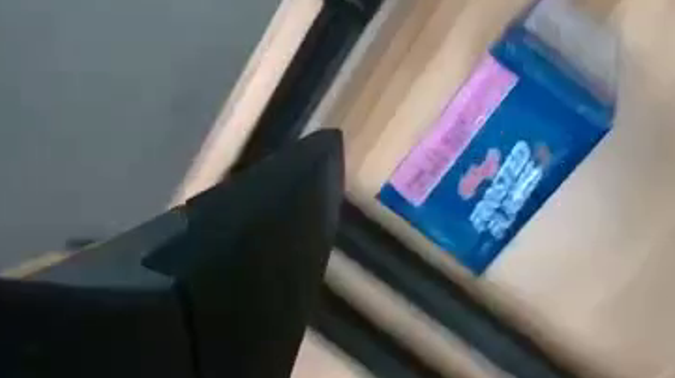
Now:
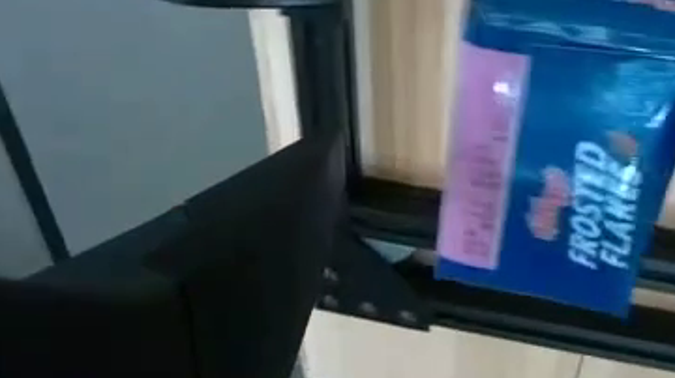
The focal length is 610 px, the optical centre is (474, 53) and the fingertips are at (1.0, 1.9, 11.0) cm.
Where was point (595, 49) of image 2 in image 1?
[553, 95]
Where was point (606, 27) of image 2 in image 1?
[564, 87]
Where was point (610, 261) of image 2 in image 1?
[493, 229]
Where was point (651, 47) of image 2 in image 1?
[581, 110]
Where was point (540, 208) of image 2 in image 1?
[473, 174]
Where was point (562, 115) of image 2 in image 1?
[518, 121]
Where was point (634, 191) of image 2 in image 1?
[532, 186]
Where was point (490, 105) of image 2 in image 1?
[482, 96]
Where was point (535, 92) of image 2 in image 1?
[509, 101]
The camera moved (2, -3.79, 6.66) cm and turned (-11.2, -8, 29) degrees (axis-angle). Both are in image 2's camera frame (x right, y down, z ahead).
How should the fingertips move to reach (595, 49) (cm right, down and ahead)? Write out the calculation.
Match in image 1: (553, 95)
Lens distortion: small
Corrected for the turn = (553, 95) rotated by (11.2, 8, -29) degrees = (621, -88)
Parallax in y = -88 - 49 = -137 px
Pixels from centre = -88 - 53 = -141 px
Depth = (focal length * move down - pixels from centre * move ahead) / parallax = (610 * (-3.79) - (-141) * 6.66) / (-137) = (-2311.9 - (-939.06)) / (-137) = -1372.84 / (-137) = 10.0 cm
Right of the camera = (x - centre x) * depth / focal length = (595 - 474) * 10.0 / 610 = 2.0 cm
Down from the camera = (y - centre y) * depth / focal length = (49 - 53) * 10.0 / 610 = -0.1 cm
Offset = (right, down, depth) - fingertips = (2.0, -0.1, 10.0) - (1.0, 1.9, 11.0) = (1.0, -2.0, -1.0) cm
Between the fingers? no
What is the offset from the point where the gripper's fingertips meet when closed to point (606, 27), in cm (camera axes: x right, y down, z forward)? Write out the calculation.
Match in image 1: (564, 87)
Lens distortion: small
Corrected for the turn = (564, 87) rotated by (11.2, 8, -29) degrees = (627, -101)
Parallax in y = -101 - 27 = -128 px
Pixels from centre = -101 - 53 = -154 px
Depth = (focal length * move down - pixels from centre * move ahead) / parallax = (610 * (-3.79) - (-154) * 6.66) / (-128) = (-2311.9 - (-1025.64)) / (-128) = -1286.26 / (-128) = 10.0 cm
Right of the camera = (x - centre x) * depth / focal length = (606 - 474) * 10.0 / 610 = 2.2 cm
Down from the camera = (y - centre y) * depth / focal length = (27 - 53) * 10.0 / 610 = -0.4 cm
Offset = (right, down, depth) - fingertips = (2.2, -0.4, 10.0) - (1.0, 1.9, 11.0) = (1.2, -2.3, -1.0) cm
Between the fingers? no
